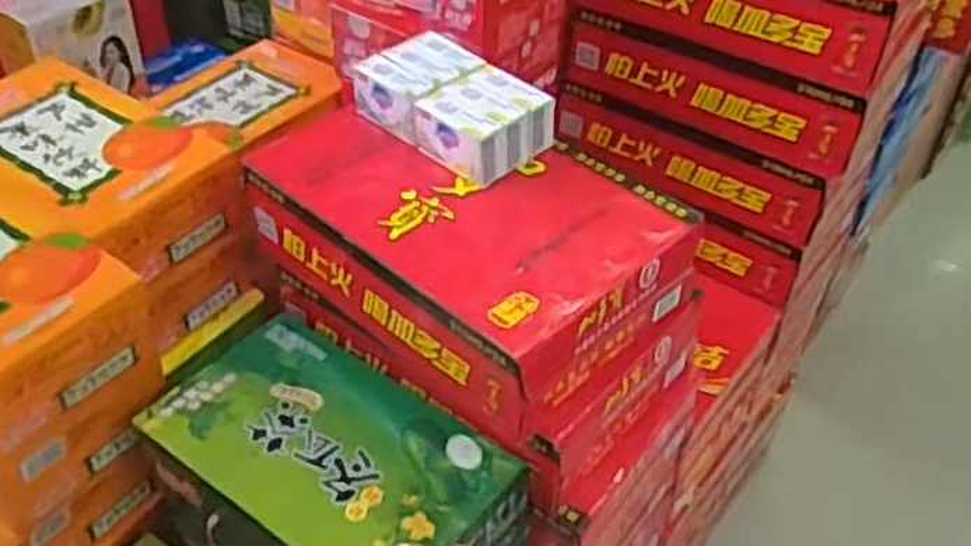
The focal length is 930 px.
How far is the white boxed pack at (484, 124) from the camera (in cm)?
98.8
